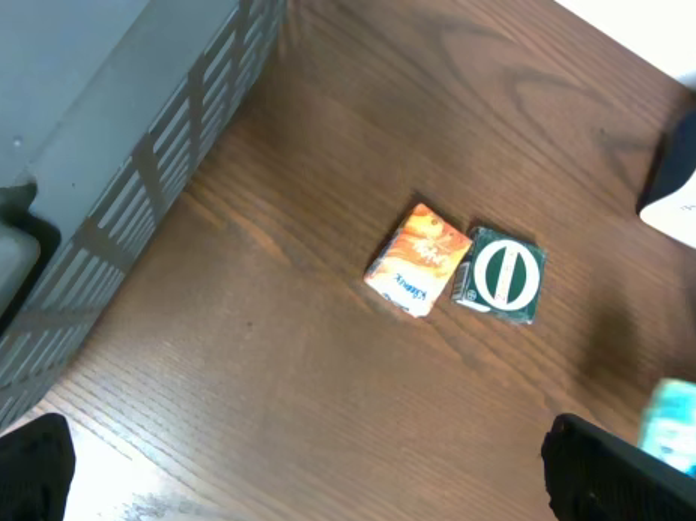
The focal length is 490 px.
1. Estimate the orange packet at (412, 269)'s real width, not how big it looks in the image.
roughly 0.053 meters
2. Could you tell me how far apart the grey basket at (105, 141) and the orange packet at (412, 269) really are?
roughly 0.251 meters
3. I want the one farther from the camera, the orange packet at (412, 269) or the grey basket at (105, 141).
the orange packet
